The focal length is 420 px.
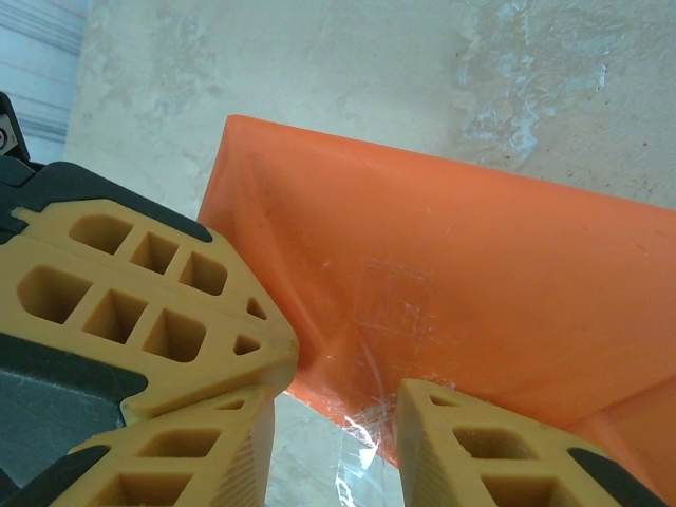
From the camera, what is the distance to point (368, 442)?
97 mm

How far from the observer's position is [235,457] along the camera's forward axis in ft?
0.210

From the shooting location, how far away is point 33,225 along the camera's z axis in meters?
0.082

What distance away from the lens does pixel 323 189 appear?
10.3cm

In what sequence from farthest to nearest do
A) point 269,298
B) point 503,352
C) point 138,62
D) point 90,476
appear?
1. point 138,62
2. point 269,298
3. point 503,352
4. point 90,476

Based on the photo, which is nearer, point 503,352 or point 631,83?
point 503,352

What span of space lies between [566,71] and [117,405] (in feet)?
0.788

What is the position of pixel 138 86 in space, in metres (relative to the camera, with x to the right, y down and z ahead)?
(-0.207, -0.173, 0.434)

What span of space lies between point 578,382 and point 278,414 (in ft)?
0.906

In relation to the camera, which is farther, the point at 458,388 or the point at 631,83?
the point at 631,83

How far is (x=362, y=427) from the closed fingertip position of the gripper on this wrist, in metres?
0.010

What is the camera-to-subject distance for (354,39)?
284 millimetres

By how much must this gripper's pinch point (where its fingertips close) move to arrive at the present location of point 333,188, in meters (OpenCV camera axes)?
(-0.001, -0.049, 0.008)

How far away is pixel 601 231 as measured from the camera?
7.1 centimetres

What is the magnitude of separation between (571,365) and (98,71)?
56.9 cm

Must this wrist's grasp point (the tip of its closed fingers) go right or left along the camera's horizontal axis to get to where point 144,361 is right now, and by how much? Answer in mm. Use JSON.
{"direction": "left", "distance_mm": 36}

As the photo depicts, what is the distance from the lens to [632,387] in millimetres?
68

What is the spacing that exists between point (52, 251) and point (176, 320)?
0.088ft

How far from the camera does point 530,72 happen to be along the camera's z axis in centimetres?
22.0

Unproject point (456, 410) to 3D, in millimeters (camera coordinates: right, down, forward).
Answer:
(22, 29, 77)

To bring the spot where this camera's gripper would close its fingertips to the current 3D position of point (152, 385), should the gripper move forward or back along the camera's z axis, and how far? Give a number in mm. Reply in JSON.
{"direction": "back", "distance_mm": 20}

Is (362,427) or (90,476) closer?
(90,476)

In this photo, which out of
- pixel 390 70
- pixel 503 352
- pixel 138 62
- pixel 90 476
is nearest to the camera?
pixel 90 476

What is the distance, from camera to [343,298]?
9.9 centimetres

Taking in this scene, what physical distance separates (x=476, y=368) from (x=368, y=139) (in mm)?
217

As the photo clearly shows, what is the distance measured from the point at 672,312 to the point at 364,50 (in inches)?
10.22

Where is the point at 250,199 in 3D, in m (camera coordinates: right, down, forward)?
(-0.024, -0.015, 0.117)
